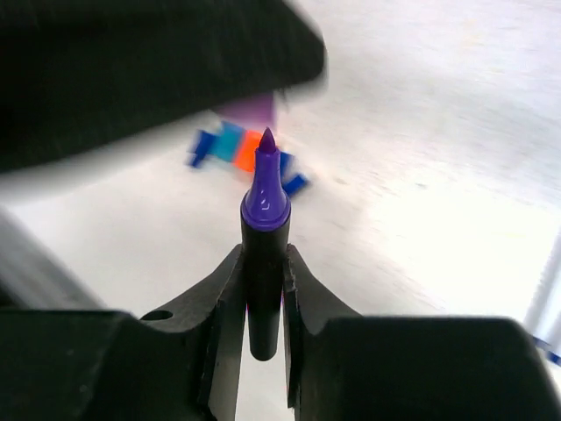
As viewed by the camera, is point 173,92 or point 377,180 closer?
point 173,92

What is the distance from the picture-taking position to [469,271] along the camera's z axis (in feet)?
0.761

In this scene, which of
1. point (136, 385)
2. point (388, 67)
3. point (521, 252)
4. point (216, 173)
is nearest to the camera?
point (136, 385)

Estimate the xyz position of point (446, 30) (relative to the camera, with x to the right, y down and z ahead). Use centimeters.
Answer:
(12.3, -13.7, 25.2)

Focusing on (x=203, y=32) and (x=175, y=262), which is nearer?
(x=203, y=32)

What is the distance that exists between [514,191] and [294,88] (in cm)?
20.8

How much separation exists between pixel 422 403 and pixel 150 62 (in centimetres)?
7.6

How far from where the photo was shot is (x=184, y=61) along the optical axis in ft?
0.248

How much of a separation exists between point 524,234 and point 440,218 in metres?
0.053

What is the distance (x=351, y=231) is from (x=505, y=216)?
0.103m

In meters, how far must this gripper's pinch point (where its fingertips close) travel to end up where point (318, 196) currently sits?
0.127

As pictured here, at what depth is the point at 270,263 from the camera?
0.120m

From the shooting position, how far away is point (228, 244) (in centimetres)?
28.5

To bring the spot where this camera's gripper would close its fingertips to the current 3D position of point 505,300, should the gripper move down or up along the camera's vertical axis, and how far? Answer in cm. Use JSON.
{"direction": "down", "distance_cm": 3.9}

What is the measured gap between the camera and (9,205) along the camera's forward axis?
0.362 m

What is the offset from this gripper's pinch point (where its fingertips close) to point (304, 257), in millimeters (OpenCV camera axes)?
(25, 16, 116)

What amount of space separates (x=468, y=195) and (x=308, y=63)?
7.61 inches

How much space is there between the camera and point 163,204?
306 mm

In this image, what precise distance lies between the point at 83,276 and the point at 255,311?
259 millimetres

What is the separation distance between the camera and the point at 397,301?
0.798ft

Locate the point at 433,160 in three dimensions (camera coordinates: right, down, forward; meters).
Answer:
(0.110, -0.040, 0.246)

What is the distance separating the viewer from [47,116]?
0.064 meters

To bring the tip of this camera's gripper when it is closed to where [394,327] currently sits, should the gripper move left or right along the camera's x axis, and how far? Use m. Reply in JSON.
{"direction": "right", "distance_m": 0.018}

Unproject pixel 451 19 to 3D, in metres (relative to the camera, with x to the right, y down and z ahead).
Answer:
(0.127, -0.145, 0.252)

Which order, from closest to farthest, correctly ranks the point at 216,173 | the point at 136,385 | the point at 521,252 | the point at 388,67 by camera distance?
the point at 136,385
the point at 521,252
the point at 388,67
the point at 216,173

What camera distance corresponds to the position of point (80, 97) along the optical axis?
0.066m

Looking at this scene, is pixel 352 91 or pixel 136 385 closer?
pixel 136 385
